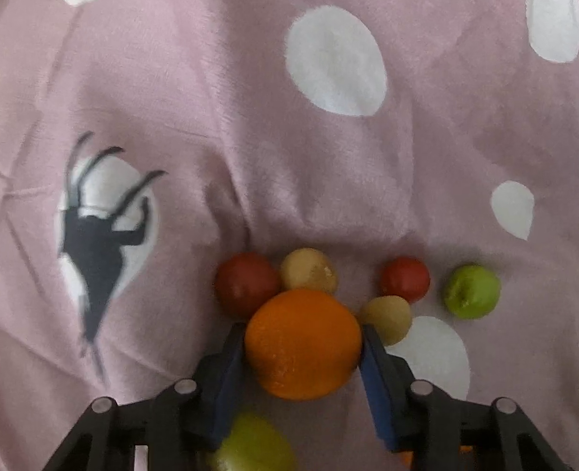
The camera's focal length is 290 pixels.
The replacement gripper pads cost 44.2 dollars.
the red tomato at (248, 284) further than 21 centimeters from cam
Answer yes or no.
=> No
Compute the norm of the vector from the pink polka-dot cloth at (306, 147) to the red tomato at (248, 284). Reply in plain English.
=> The real-world distance between the pink polka-dot cloth at (306, 147) and the red tomato at (248, 284) is approximately 6.5 centimeters.
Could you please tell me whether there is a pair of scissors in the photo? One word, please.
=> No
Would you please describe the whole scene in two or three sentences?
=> Several round, fruit-like objects in orange, red, tan and green rest on a wrinkled pinkish-mauve cloth with pale spots. A dark, branching antler-like print is visible on the left side of the cloth. Black gripper fingers reach in from the bottom of the view, around the large orange object.
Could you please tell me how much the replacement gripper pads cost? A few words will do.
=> 44.2 dollars
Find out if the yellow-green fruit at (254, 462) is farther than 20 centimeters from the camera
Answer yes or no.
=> No
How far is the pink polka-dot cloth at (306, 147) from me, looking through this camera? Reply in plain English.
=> The pink polka-dot cloth at (306, 147) appears at a camera distance of 12.7 centimeters.
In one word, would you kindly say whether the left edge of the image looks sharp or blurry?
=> Blurry
